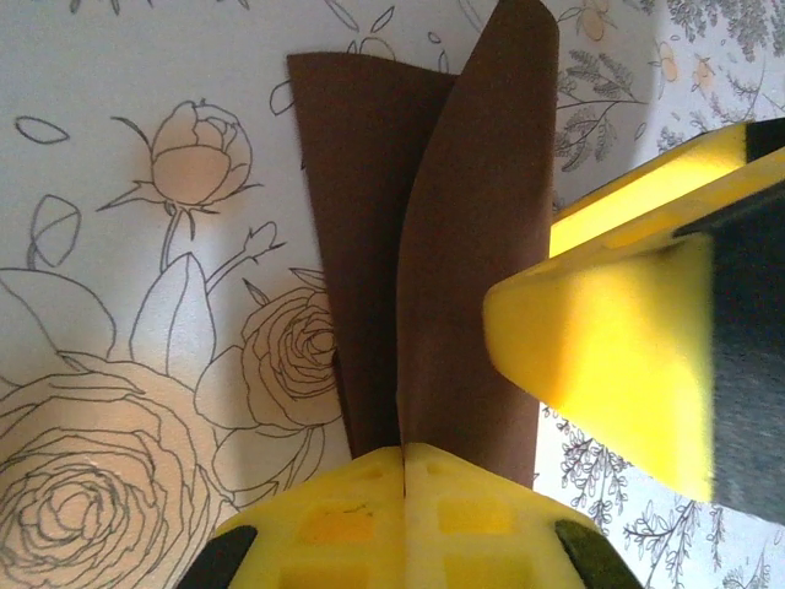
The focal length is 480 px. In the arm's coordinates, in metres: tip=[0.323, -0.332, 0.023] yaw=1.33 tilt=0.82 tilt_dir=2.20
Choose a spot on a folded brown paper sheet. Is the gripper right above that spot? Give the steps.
Folded brown paper sheet: pixel (478, 246)
Going straight down, the gripper lands at: (392, 465)
Offset right in the image ≈ 0.019 m
Offset up in the image ≈ 0.047 m
Image right, in the arm's axes = (cos(yaw), sin(yaw)) = (cos(1.33), sin(1.33)) = (0.238, 0.971)
Image up, in the arm's axes = (-sin(yaw), cos(yaw)) = (-0.971, 0.238)
Move = offset right × image right + offset up × image up = 0.019 × (0.238, 0.971) + 0.047 × (-0.971, 0.238) = (-0.041, 0.030) m
New position = tip + move = (0.323, -0.332) + (-0.041, 0.030) = (0.282, -0.302) m
Length of the move = √((-0.041)² + 0.030²) = 0.051 m
Lined up (within 0.02 m)? 0.051 ≥ 0.02, so no
